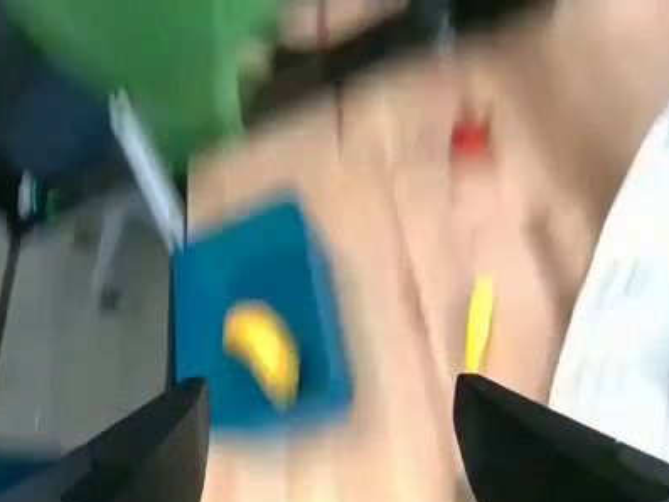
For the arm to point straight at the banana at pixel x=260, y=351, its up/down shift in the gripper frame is 13.6 centimetres down.
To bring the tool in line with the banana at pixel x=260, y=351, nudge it left.
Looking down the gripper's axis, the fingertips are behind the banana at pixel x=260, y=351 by 30.3 centimetres.
